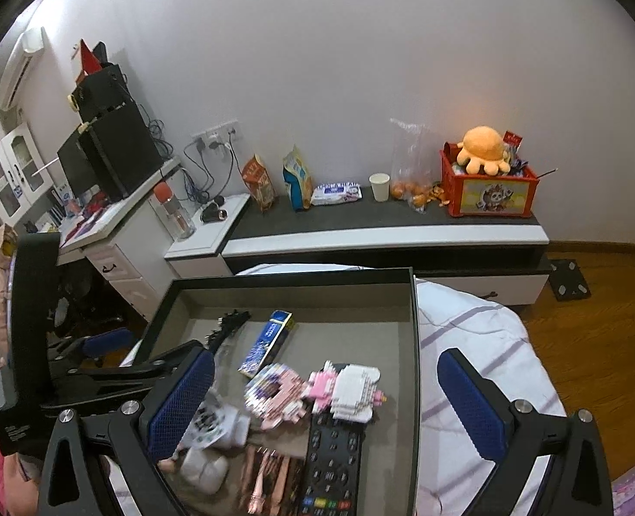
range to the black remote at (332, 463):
15.5 cm.
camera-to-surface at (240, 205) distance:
111.7 cm.
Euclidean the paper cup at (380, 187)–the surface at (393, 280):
75.5 cm.
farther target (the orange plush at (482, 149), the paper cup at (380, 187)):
The paper cup.
